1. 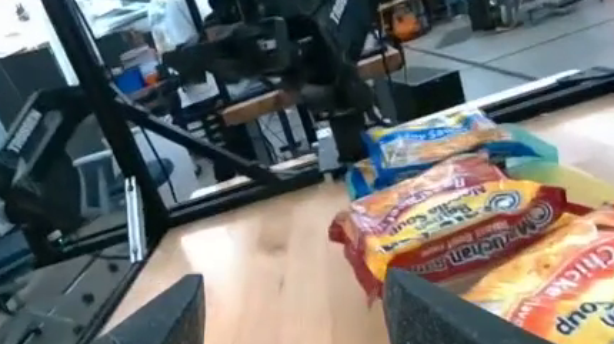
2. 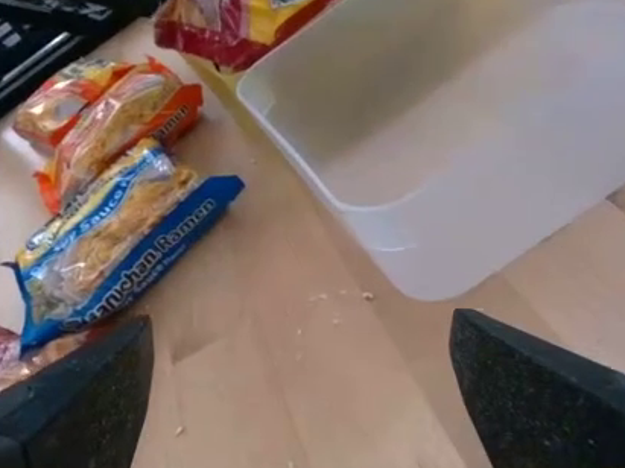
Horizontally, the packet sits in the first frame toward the right.
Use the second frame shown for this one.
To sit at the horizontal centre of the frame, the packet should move right.
